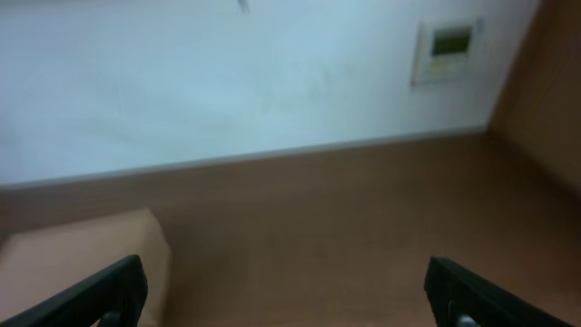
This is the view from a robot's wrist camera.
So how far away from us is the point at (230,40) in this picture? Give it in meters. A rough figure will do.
0.56
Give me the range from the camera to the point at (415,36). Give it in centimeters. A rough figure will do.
59
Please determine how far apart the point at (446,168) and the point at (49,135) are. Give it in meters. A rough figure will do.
0.87
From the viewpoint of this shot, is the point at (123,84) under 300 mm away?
No
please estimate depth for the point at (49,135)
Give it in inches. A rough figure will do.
25
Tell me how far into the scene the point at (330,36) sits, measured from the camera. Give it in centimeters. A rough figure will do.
57
